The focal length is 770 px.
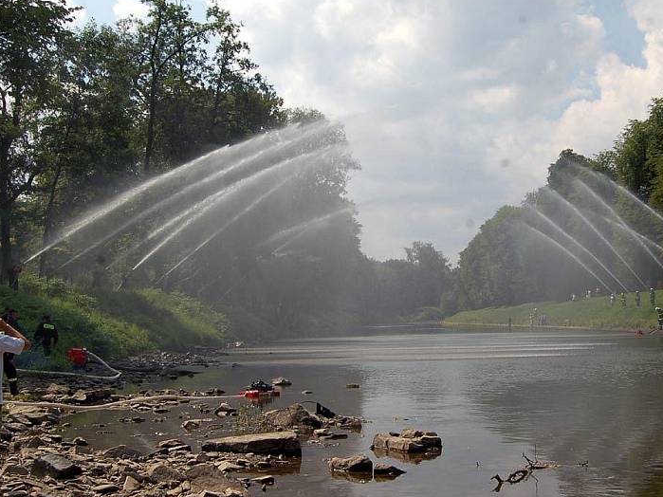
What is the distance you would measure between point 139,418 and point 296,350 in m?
39.7

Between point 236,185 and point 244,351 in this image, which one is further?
point 236,185

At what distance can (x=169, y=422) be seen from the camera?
71.2 feet

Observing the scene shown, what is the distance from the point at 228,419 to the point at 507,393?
35.8ft

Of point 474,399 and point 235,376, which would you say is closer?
point 474,399

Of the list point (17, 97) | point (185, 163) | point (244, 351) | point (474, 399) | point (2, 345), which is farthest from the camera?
point (185, 163)

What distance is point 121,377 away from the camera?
3520 cm

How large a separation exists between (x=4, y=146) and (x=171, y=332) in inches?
716

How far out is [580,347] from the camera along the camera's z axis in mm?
54271

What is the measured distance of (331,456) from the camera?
1684cm

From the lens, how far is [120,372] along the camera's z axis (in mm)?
36804

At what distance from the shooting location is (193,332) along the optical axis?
63514mm

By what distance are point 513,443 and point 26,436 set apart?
11.3 m

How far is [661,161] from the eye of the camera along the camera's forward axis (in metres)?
67.8

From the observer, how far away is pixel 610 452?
649 inches

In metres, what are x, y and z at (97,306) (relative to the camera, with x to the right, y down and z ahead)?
(-15.46, 3.85, 51.15)

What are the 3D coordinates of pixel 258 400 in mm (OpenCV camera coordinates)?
(-2535, 5286, 26774)

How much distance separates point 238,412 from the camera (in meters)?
23.4

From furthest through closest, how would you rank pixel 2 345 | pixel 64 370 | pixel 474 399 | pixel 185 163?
pixel 185 163
pixel 64 370
pixel 474 399
pixel 2 345

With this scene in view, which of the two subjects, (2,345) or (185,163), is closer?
(2,345)

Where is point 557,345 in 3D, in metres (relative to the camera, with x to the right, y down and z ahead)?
(17.31, 7.46, 58.74)

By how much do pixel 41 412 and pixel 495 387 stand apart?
16.6m

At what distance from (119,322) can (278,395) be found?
25.7 m
